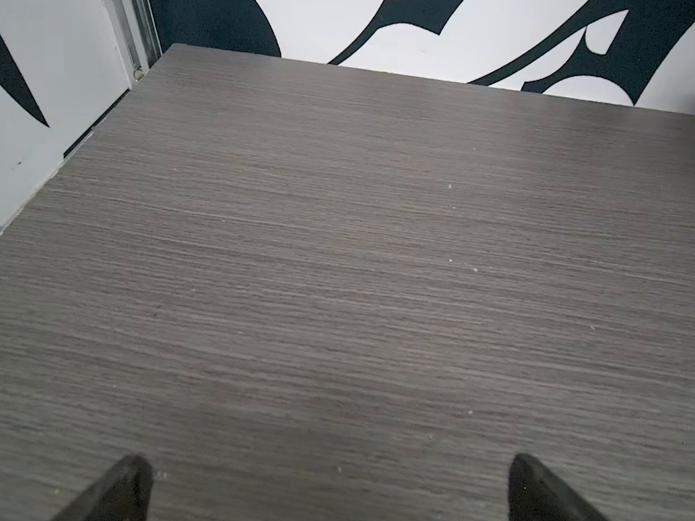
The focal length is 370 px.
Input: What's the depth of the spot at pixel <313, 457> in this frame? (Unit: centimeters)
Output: approximately 15.5 centimeters
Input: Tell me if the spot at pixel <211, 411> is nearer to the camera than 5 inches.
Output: no
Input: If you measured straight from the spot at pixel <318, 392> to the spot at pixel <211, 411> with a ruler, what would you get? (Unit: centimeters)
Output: approximately 4.9 centimeters
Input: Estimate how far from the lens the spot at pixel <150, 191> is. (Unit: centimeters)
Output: approximately 24.6 centimeters
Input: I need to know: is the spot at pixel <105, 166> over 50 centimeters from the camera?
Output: no
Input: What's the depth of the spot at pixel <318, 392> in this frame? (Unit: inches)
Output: approximately 6.8 inches
